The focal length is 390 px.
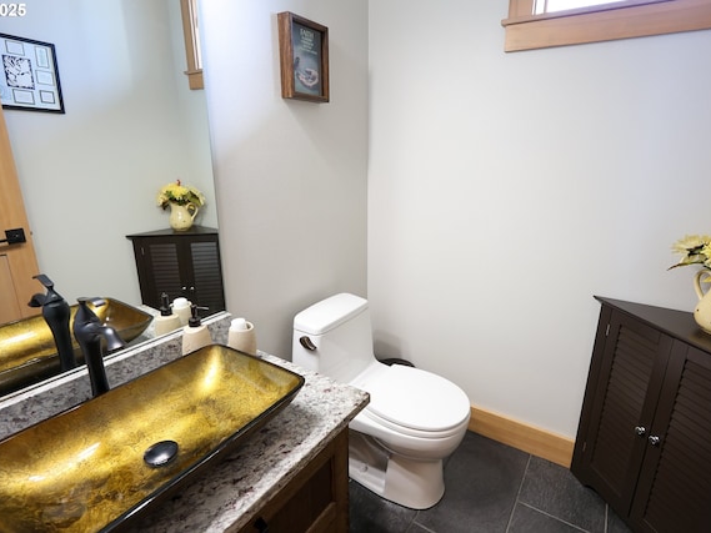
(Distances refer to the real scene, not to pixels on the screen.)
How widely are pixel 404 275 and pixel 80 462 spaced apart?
1572 millimetres

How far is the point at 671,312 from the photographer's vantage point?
1.42m

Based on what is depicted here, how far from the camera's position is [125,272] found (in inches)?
43.4

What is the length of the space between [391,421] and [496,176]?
1.13m

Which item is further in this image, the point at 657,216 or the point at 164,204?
the point at 657,216

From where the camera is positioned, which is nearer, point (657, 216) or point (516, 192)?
point (657, 216)

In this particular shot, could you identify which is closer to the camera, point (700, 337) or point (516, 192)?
point (700, 337)

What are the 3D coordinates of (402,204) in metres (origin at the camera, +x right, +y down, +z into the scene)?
(0.25, -0.32, 1.99)

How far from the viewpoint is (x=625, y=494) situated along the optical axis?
57.7 inches

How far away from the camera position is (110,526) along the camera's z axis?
60cm

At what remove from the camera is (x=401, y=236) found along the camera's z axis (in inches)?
80.6

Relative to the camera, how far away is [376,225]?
2.12m

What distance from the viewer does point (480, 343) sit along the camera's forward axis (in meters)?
1.95

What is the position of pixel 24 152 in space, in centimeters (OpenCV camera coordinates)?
(-73, -25, 88)

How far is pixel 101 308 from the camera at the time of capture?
1076 mm

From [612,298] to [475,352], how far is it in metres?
0.69

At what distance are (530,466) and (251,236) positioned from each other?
169cm

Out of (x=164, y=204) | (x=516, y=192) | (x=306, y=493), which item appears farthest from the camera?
(x=516, y=192)

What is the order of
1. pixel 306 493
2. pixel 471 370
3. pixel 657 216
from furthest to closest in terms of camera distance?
pixel 471 370 > pixel 657 216 > pixel 306 493

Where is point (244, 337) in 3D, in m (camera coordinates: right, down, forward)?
(-0.33, 0.21, 1.17)

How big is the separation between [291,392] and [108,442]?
0.40 meters

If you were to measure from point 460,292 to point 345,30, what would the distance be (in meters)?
1.34

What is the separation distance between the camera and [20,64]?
853 millimetres
